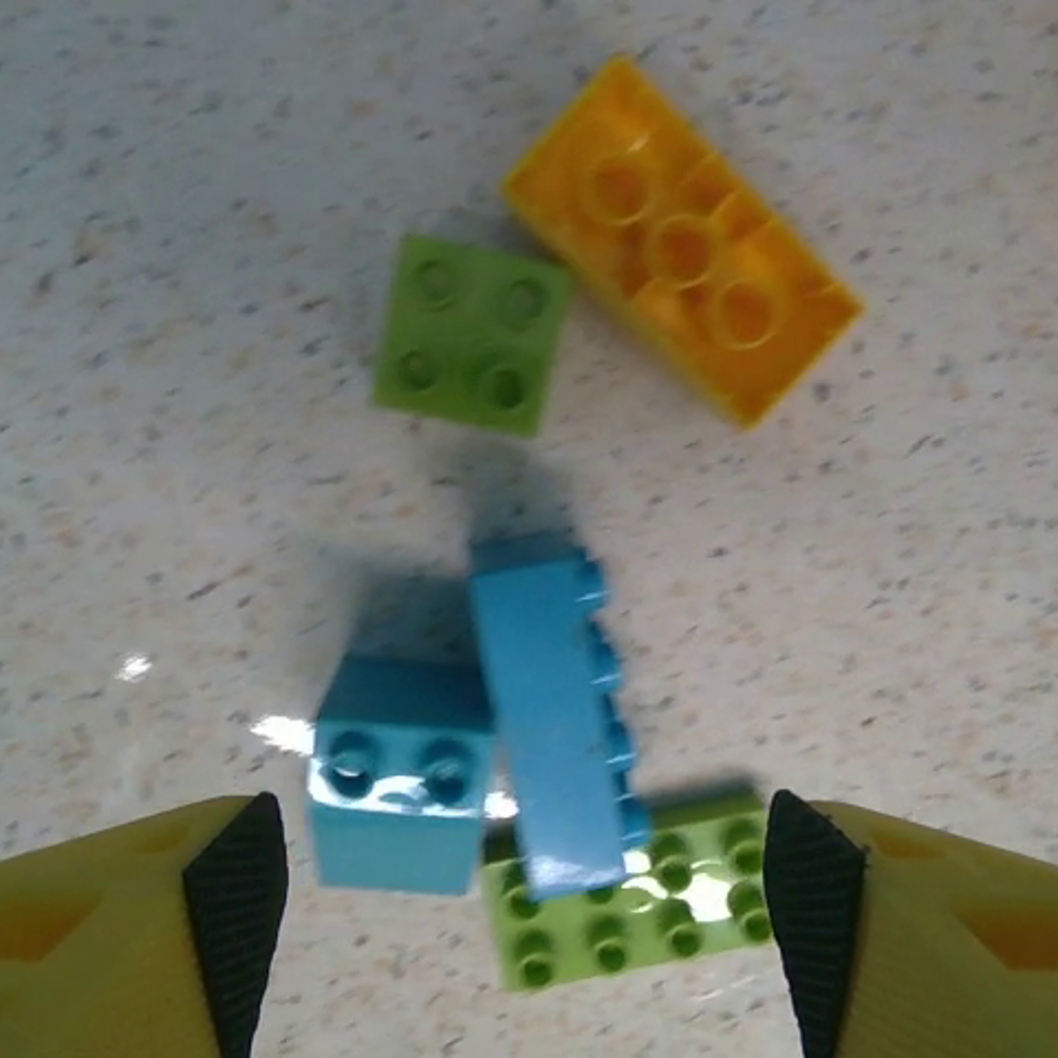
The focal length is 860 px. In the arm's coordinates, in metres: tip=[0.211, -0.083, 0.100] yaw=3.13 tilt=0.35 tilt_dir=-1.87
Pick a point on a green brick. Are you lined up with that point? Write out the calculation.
Green brick: pixel (474, 314)
Where the gripper would land: (495, 677)
Gap right in the picture ~ -0.003 m
Gap up in the picture ~ 0.064 m
Picture right, in the arm's axes = (cos(yaw), sin(yaw)) = (cos(3.13), sin(3.13)) = (-1.000, 0.012)
Picture up, in the arm's axes = (-sin(yaw), cos(yaw)) = (-0.012, -1.000)
Move = gap right * picture right + gap up * picture up = -0.003 * (-1.000, 0.012) + 0.064 * (-0.012, -1.000) = (0.002, -0.064) m
Target = tip + move = (0.211, -0.083) + (0.002, -0.064) = (0.213, -0.147) m
Distance to move = sqrt(0.002**2 + (-0.064)**2) = 0.064 m
Lined up (within 0.02 m)? 0.064 >= 0.02, so no
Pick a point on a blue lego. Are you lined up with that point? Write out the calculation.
Blue lego: pixel (400, 765)
Where the gripper would land: (495, 677)
Gap right in the picture ~ -0.017 m
Gap up in the picture ~ -0.012 m
Picture right, in the arm's axes = (cos(yaw), sin(yaw)) = (cos(3.13), sin(3.13)) = (-1.000, 0.012)
Picture up, in the arm's axes = (-sin(yaw), cos(yaw)) = (-0.012, -1.000)
Move = gap right * picture right + gap up * picture up = -0.017 * (-1.000, 0.012) + (-0.012) * (-0.012, -1.000) = (0.017, 0.012) m
Target = tip + move = (0.211, -0.083) + (0.017, 0.012) = (0.228, -0.071) m
Distance to move = sqrt(0.017**2 + 0.012**2) = 0.021 m
Lined up (within 0.02 m)? 0.021 >= 0.02, so no
